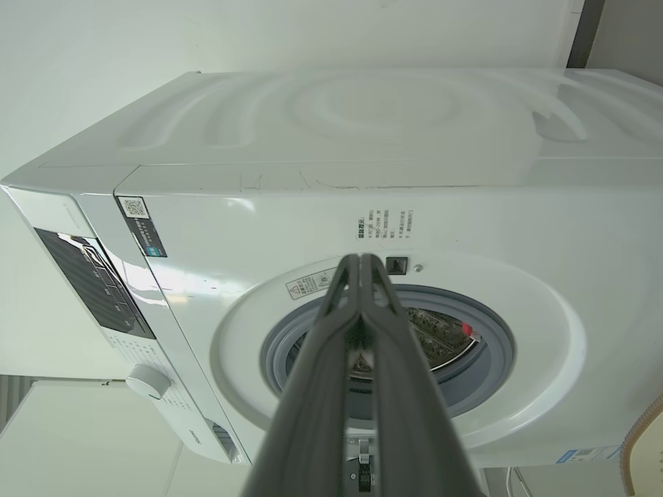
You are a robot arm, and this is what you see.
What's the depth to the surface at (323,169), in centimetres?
31.2 cm.

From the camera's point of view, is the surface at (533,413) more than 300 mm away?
Yes.

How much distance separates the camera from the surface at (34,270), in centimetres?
117.9 cm.

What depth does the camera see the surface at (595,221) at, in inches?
11.3 in.

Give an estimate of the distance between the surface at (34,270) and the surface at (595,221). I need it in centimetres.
151.5 cm.

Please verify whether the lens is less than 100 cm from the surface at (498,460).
Yes.

